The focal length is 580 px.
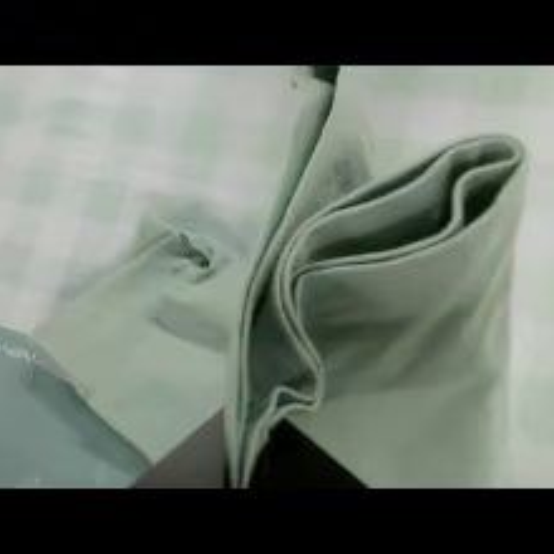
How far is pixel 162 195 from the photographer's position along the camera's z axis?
525 millimetres

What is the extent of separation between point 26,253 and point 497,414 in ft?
1.426

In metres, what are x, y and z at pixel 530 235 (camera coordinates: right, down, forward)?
(0.181, -0.029, 0.431)

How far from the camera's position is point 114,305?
503mm

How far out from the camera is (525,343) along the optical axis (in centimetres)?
41.1

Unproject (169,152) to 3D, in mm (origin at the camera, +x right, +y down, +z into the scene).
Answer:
(-99, -116, 538)

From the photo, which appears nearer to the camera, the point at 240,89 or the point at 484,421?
the point at 484,421

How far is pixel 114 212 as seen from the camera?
53.3 centimetres

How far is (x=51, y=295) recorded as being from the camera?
526mm

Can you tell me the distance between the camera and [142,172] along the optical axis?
1.767 feet

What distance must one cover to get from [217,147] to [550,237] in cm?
28.1

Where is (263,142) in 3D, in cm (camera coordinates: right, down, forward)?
(-1.2, -11.8, 51.4)

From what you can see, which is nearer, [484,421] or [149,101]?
[484,421]

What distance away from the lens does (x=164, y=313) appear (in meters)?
0.483

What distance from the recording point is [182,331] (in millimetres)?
476

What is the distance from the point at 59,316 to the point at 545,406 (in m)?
0.400

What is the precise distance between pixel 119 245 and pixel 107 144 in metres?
0.109

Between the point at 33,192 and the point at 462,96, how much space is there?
15.80 inches

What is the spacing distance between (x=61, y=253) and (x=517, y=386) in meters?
0.403

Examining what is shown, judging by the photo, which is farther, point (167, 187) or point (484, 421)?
point (167, 187)

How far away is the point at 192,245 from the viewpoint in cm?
49.8
